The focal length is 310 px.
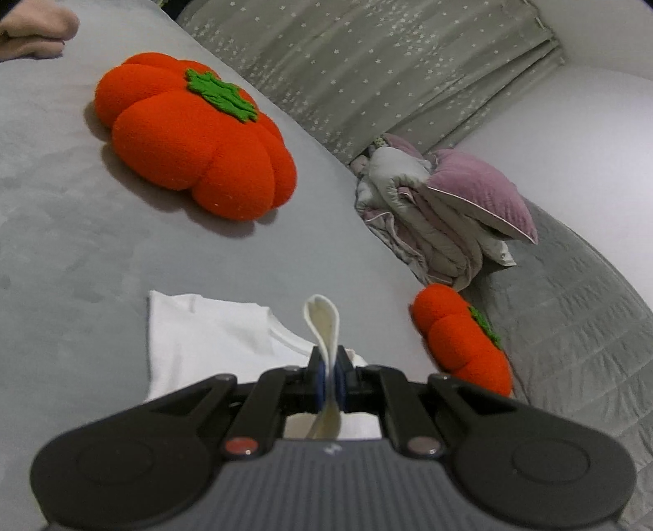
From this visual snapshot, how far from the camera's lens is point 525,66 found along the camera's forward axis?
1.785 meters

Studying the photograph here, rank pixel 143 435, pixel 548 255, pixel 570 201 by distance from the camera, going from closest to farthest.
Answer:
pixel 143 435
pixel 548 255
pixel 570 201

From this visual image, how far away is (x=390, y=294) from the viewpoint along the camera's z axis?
2.416 ft

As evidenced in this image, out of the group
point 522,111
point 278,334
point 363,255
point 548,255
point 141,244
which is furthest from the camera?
point 522,111

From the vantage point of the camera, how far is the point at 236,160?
0.368 metres

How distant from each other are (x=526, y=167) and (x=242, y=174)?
1861mm

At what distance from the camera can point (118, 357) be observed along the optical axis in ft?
0.621

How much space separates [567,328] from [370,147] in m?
1.865

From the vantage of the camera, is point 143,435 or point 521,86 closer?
point 143,435

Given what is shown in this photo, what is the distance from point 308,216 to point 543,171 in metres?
1.590

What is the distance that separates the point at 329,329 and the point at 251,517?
10.2 cm

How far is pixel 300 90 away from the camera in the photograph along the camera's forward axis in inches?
78.65

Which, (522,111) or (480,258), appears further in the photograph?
(522,111)

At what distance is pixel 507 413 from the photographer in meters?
0.064

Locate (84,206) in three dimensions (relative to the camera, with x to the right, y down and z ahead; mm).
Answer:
(-242, -63, 235)

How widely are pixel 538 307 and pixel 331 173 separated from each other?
900 mm

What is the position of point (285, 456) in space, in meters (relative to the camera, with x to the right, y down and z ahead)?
(-0.009, 0.040, 0.055)

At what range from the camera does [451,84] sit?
6.464ft

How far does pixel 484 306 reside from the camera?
1.056m

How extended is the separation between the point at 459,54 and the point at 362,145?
111.8cm

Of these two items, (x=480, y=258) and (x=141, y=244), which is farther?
(x=480, y=258)

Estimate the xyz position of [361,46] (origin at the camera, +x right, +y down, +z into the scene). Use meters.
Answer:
(0.244, -1.594, 1.821)

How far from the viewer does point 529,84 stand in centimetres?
189.2
